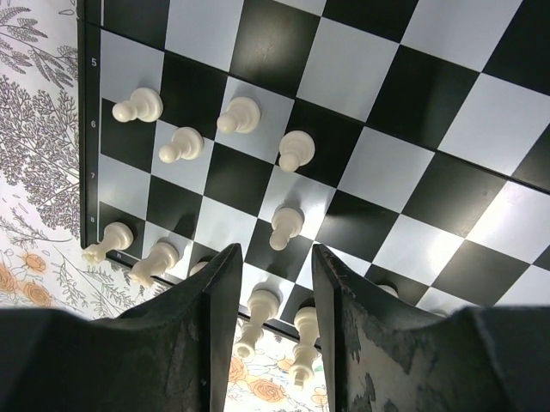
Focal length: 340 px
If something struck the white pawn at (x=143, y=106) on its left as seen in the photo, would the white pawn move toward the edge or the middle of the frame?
the middle
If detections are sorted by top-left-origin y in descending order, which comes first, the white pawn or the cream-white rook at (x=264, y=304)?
the cream-white rook
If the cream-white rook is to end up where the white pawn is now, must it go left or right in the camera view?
left
